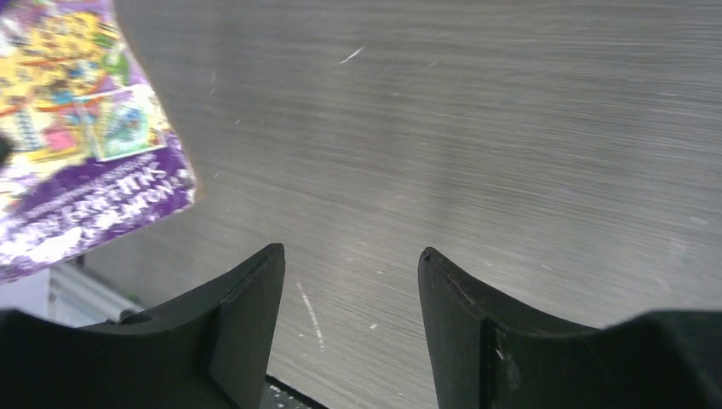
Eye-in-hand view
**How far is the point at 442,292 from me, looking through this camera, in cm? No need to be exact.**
Somewhere near 11 cm.

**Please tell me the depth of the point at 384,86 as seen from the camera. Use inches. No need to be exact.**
Estimated at 14 in.

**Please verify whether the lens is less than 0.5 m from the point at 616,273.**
Yes.

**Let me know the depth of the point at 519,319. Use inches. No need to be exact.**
I'd estimate 3 in.

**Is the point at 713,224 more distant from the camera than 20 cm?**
Yes.

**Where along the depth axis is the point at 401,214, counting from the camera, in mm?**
Roughly 353 mm.

